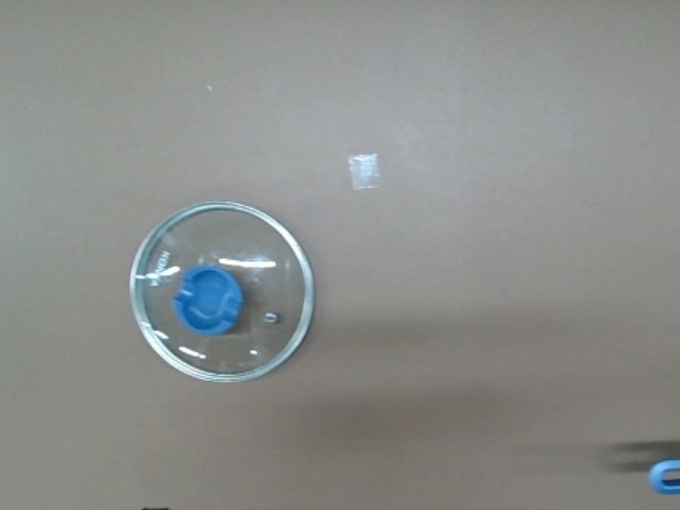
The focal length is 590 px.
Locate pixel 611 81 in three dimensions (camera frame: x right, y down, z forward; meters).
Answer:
(0.243, -0.155, 0.516)

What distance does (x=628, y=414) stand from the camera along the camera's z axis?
532mm

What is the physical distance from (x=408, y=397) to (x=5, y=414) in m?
0.404

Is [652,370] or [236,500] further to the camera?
[236,500]

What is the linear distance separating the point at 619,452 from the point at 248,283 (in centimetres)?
39.4

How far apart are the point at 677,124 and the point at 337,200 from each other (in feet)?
1.034

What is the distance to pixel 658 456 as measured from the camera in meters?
0.531

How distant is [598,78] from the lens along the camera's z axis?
51.7 centimetres

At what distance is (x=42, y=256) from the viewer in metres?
0.580

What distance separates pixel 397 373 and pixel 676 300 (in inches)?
10.67

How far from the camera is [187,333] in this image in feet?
1.869

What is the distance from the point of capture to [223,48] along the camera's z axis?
550 millimetres

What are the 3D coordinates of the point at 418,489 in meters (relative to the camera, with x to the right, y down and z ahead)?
(0.078, 0.233, 0.557)

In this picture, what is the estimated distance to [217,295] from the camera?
0.519 metres

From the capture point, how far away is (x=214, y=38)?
21.65 inches

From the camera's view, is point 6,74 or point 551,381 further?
point 6,74

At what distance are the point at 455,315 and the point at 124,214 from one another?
32.6cm

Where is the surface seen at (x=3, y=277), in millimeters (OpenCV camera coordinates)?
(-324, 23, 585)

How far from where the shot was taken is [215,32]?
0.550m

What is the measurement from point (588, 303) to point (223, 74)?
397mm
